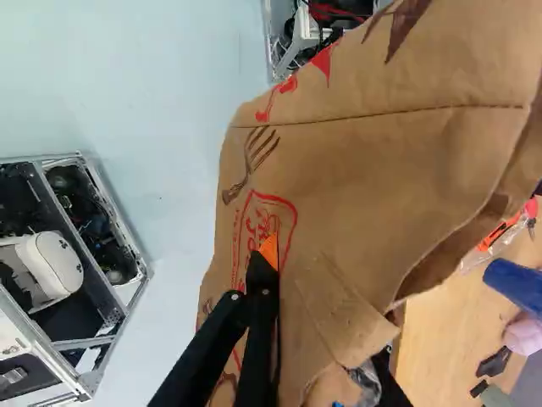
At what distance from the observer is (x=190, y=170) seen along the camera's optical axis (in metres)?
0.84

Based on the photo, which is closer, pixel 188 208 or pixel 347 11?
pixel 347 11

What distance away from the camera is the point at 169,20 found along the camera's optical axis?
0.66m

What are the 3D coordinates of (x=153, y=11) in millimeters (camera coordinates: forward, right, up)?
(640, -412, 658)

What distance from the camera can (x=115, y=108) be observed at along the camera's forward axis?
70.7cm

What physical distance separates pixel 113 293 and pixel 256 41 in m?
0.99

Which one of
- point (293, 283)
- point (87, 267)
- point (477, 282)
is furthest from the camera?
point (87, 267)

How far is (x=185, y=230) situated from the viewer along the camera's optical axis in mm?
915

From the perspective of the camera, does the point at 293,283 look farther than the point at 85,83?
No

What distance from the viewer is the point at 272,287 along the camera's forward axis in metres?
0.12

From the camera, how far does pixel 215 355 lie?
0.10m

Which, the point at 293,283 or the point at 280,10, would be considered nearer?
the point at 293,283

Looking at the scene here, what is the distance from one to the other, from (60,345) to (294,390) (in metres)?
0.62

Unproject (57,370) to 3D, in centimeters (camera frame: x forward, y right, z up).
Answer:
(39.1, -45.8, -32.8)

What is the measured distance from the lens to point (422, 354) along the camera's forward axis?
451 millimetres

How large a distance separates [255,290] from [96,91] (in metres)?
0.94

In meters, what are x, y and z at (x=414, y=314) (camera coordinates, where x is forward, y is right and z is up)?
(0.398, 0.269, -0.203)

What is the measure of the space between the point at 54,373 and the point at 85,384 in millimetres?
68

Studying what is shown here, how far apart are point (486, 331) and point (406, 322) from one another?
0.997 feet

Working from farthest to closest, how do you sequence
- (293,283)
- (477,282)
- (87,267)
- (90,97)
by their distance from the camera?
(90,97), (87,267), (477,282), (293,283)

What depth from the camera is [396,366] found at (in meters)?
0.44

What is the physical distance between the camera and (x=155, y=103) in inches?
28.51

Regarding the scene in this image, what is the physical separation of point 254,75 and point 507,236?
2.889 feet
